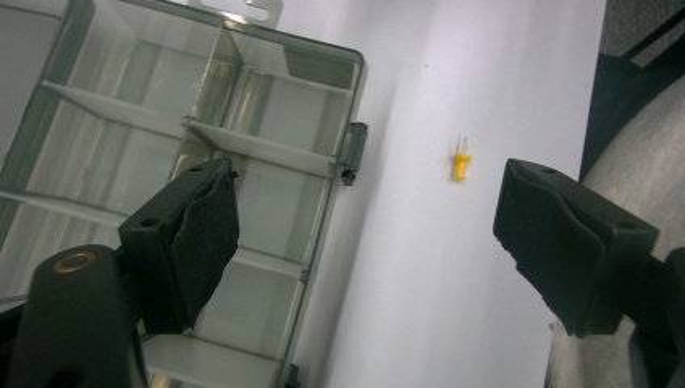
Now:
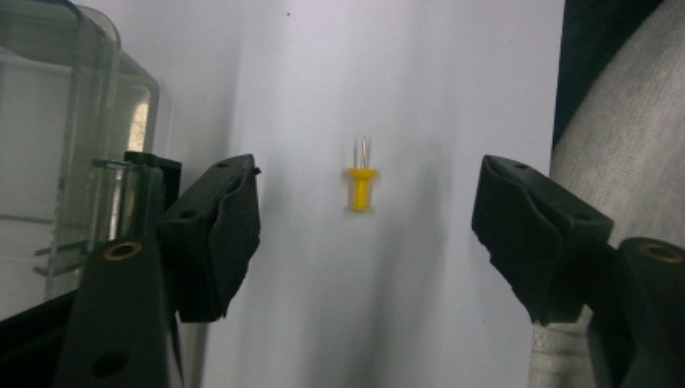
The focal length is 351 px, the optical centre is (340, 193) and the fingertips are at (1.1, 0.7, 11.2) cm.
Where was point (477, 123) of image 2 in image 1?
[533, 135]
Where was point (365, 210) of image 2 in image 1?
[461, 179]
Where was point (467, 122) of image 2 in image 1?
[527, 134]
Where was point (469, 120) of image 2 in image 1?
[528, 133]
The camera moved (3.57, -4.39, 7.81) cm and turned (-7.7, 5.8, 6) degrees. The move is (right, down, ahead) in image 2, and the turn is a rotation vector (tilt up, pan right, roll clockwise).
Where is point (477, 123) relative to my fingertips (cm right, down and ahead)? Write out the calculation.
Same point in image 1: (533, 135)
Lens distortion: small
Corrected for the turn = (533, 135) rotated by (7.7, -5.8, -6) degrees = (485, 71)
Disparity in y = 71 - 123 = -52 px
Pixels from centre = 71 - 193 = -122 px
Depth = (focal length · move down - pixels from centre · move ahead) / disparity = (351 · (-4.39) - (-122) · 7.81) / (-52) = (-1540.89 - (-952.82)) / (-52) = -588.07 / (-52) = 11.3 cm
Right of the camera = (x - centre x) · depth / focal length = (477 - 340) · 11.3 / 351 = 4.4 cm
Down from the camera = (y - centre y) · depth / focal length = (123 - 193) · 11.3 / 351 = -2.3 cm
From the fingertips = (right, down, depth) - fingertips = (4.4, -2.3, 11.3) - (1.1, 0.7, 11.2) = (3.3, -3.0, 0.1) cm
Is that point where the fingertips would close? no
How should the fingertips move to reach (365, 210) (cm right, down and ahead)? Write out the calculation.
Same point in image 1: (461, 179)
Lens distortion: small
Corrected for the turn = (461, 179) rotated by (7.7, -5.8, -6) degrees = (420, 122)
Disparity in y = 122 - 210 = -88 px
Pixels from centre = 122 - 193 = -71 px
Depth = (focal length · move down - pixels from centre · move ahead) / disparity = (351 · (-4.39) - (-71) · 7.81) / (-88) = (-1540.89 - (-554.51)) / (-88) = -986.38 / (-88) = 11.2 cm
Right of the camera = (x - centre x) · depth / focal length = (365 - 340) · 11.2 / 351 = 0.8 cm
Down from the camera = (y - centre y) · depth / focal length = (210 - 193) · 11.2 / 351 = 0.5 cm
From the fingertips = (right, down, depth) - fingertips = (0.8, 0.5, 11.2) - (1.1, 0.7, 11.2) = (-0.3, -0.2, 0.0) cm
Is that point where the fingertips would close? yes
